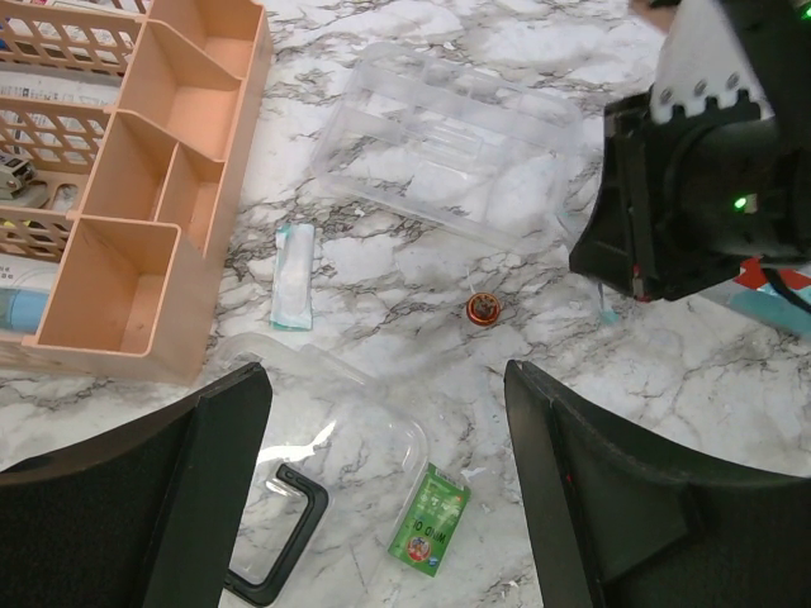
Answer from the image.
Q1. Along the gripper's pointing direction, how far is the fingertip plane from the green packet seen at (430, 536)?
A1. Roughly 0.4 in ahead of the tips.

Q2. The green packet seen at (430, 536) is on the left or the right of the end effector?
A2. Right, I think.

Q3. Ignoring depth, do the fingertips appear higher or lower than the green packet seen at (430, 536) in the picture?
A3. The fingertips are higher in the picture.

